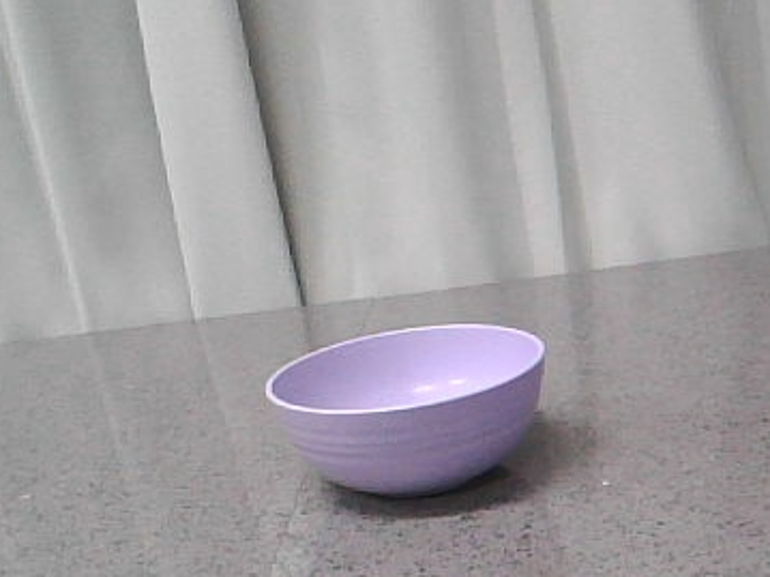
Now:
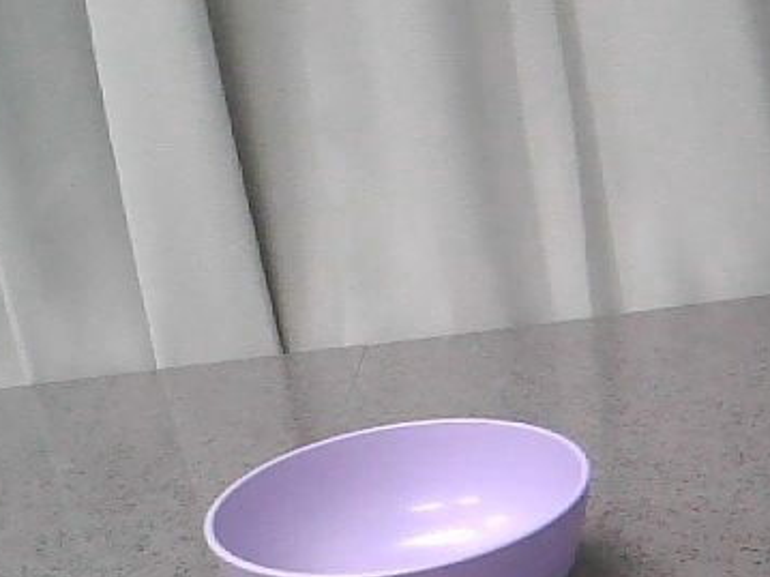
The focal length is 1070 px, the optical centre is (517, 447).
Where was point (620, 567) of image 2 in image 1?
[571, 434]
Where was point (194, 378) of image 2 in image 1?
[228, 325]
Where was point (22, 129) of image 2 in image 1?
[83, 114]
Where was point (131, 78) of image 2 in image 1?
[176, 70]
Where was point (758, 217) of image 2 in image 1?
[707, 188]
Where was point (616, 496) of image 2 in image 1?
[573, 393]
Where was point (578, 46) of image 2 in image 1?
[552, 42]
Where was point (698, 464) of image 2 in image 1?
[640, 371]
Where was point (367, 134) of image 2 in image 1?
[374, 117]
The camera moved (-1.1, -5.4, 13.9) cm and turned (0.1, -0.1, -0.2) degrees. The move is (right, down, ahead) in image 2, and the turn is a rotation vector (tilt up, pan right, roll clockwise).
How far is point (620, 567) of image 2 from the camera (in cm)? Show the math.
Same point in image 1: (571, 434)
Lens distortion: small
With the camera's turn undone = (571, 434) rotated by (-0.1, 0.1, 0.2) degrees = (573, 436)
Disparity in y = 436 - 567 = -131 px
Pixels from centre = 436 - 447 = -11 px
Depth = (focal length × move down - pixels from centre × move ahead) / disparity = (1070 × (-5.4) - (-11) × 13.9) / (-131) = (-5778 - (-152.9)) / (-131) = -5625.1 / (-131) = 42.9 cm
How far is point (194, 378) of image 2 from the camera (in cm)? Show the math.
Same point in image 1: (228, 325)
Lens distortion: small
With the camera's turn undone = (228, 325) rotated by (-0.1, 0.1, 0.2) degrees = (230, 326)
Disparity in y = 326 - 378 = -52 px
Pixels from centre = 326 - 447 = -121 px
Depth = (focal length × move down - pixels from centre × move ahead) / disparity = (1070 × (-5.4) - (-121) × 13.9) / (-52) = (-5778 - (-1681.9)) / (-52) = -4096.1 / (-52) = 78.8 cm
